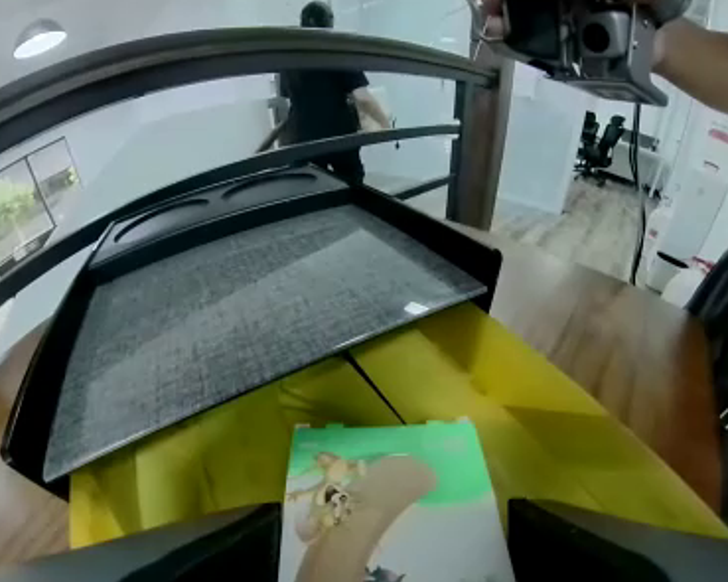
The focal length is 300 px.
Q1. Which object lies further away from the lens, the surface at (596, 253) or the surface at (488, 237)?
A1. the surface at (596, 253)

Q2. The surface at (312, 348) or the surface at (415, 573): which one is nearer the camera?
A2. the surface at (415, 573)

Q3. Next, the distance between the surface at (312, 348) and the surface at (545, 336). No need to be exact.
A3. 156 mm

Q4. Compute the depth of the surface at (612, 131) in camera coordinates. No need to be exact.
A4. 3823 mm

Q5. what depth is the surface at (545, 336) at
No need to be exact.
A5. 177 mm

